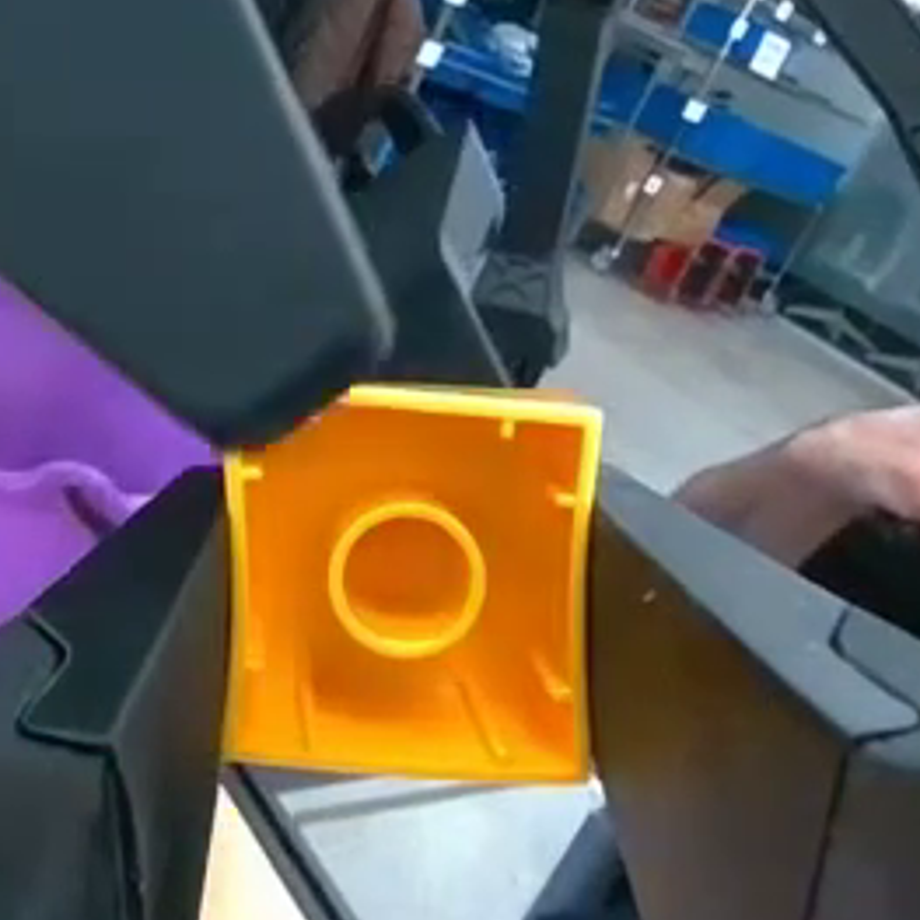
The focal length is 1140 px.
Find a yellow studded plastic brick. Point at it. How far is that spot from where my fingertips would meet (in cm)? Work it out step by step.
Where the fingertips would meet: pixel (406, 527), depth ≈ 11.0 cm
Yellow studded plastic brick: pixel (407, 578), depth ≈ 10.0 cm
Forward = object depth - fingertip depth = 10.0 - 11.0 = -1.0 cm
Right of the fingertips ≈ -0.1 cm
Down from the fingertips ≈ 0.3 cm
Straight-line distance = √(forward² + right² + down²) = √((-1.0)² + (-0.1)² + 0.3²) = 1.0 cm
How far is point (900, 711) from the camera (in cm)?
6.1
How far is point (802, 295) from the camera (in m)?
5.501
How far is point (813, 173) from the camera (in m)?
5.385
